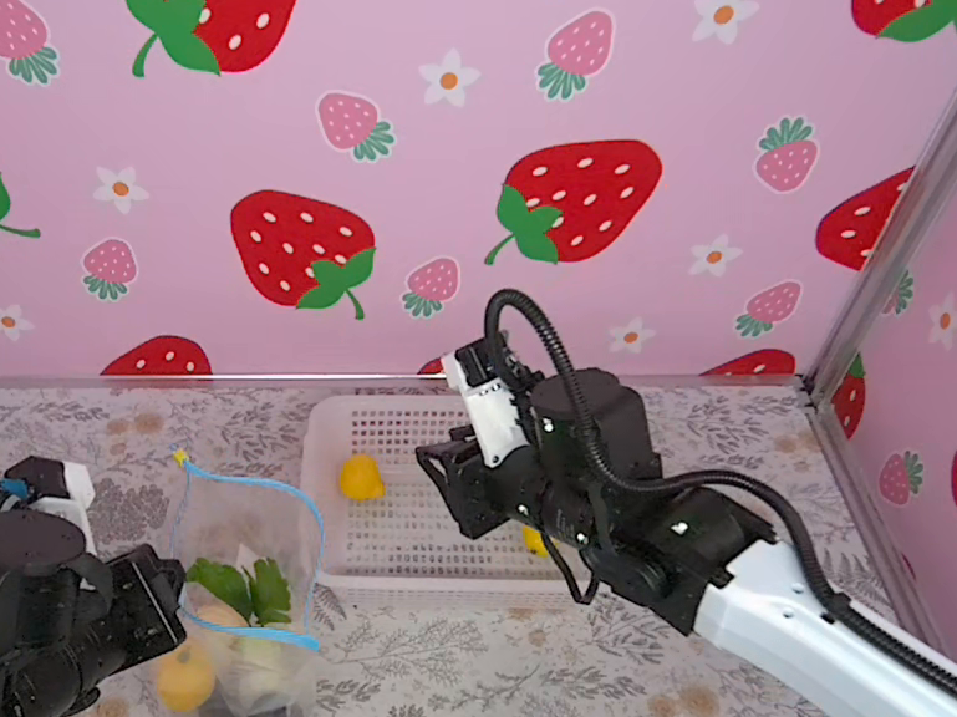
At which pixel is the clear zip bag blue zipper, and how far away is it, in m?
(259, 557), 0.850 m
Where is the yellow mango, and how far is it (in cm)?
(183, 685), 85.1 cm
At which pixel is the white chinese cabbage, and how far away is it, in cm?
(249, 671), 87.6 cm
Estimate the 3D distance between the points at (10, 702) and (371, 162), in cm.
75.5
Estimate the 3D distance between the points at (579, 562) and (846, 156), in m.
0.550
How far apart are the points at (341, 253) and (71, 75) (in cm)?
36.6
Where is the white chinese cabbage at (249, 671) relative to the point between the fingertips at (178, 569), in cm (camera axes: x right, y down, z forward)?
3.1, 12.1, 20.9
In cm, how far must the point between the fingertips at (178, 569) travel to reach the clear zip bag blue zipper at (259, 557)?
18.8
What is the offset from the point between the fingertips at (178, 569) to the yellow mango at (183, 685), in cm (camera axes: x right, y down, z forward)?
-2.9, 12.9, 18.4
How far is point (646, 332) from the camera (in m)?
1.221
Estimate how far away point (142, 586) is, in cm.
55.7
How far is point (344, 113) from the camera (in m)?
0.989
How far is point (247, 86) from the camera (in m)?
0.953
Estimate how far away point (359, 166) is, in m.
1.034
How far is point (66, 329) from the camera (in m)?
1.210
